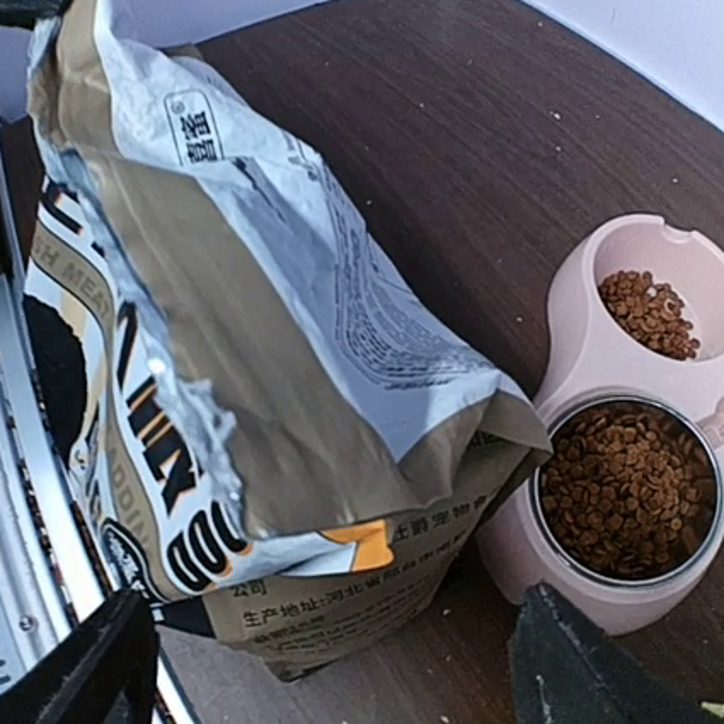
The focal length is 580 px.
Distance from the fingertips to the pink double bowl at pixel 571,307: 327 mm.
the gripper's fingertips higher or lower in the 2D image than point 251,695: Higher.
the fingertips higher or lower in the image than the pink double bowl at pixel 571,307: Lower.
